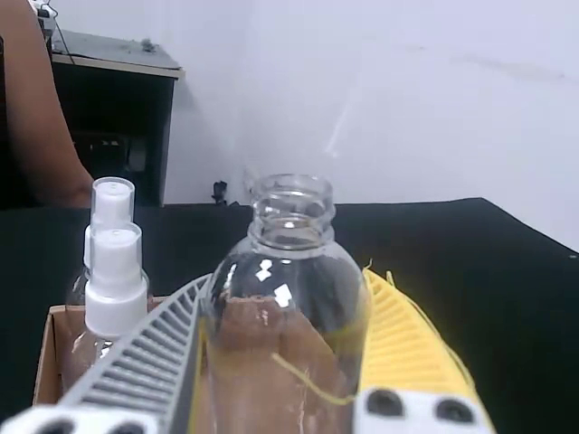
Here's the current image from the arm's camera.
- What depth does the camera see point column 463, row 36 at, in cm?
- Depth: 81.6cm.
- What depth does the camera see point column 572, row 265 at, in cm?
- Depth: 57.6cm.
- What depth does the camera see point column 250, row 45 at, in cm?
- Depth: 173.1cm.
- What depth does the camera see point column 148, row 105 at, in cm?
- Depth: 180.6cm.
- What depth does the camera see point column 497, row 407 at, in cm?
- Depth: 30.7cm.
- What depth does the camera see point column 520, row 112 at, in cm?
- Depth: 71.7cm.
